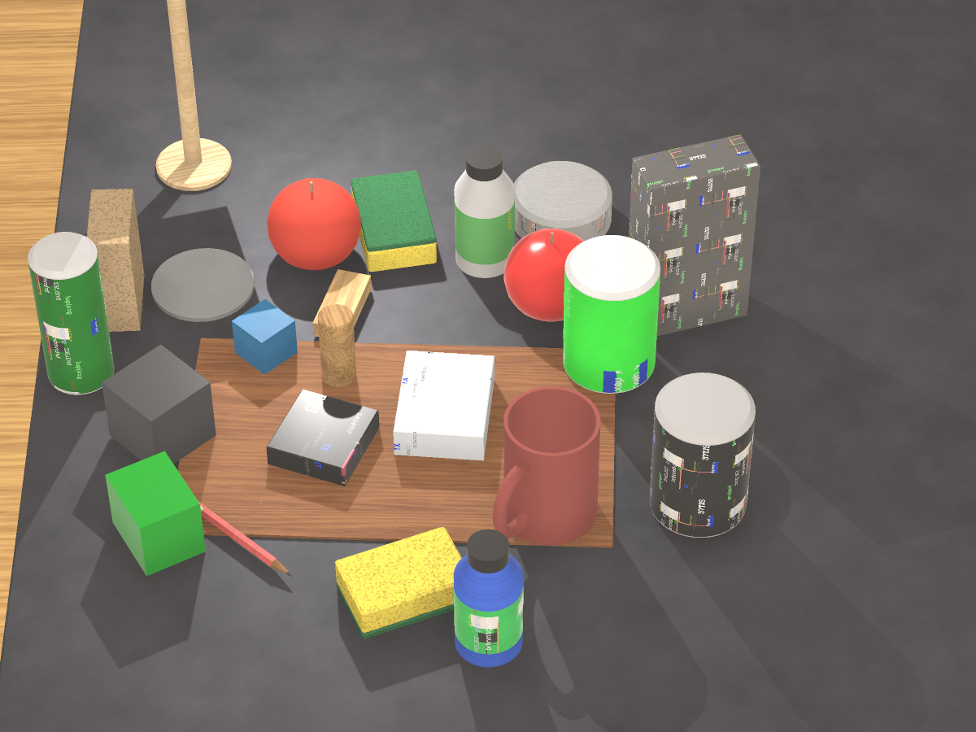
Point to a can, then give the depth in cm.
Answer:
[701,454], 193.1 cm

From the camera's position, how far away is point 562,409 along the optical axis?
1986 millimetres

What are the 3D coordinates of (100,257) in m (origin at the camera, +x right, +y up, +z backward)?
(-0.307, 0.086, -2.103)

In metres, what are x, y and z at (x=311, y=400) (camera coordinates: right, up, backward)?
(-0.138, -0.027, -2.073)

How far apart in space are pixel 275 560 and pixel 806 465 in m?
0.42

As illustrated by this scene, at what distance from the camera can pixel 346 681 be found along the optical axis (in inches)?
75.00

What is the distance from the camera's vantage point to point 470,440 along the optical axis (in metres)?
2.04

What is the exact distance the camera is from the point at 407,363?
6.862 ft

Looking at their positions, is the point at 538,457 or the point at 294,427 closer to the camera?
the point at 538,457

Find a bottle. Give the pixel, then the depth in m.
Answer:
[488,601], 1.862 m

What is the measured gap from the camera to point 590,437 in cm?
193.6

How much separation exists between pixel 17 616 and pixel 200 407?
8.53 inches

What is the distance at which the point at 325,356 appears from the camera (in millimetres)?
2091

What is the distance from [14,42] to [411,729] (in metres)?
1.81

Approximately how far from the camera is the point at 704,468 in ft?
6.37

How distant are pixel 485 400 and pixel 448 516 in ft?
0.34

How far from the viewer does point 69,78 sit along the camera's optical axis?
339.8 centimetres

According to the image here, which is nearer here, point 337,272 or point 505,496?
point 505,496

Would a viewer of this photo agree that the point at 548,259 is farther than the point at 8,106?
No
